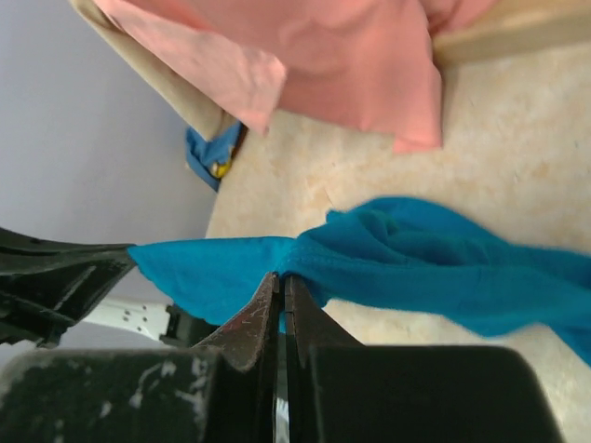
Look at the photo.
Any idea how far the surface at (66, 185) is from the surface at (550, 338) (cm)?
83.6

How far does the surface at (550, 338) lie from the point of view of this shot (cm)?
34.4

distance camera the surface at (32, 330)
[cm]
28.6

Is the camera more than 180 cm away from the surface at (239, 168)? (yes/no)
no

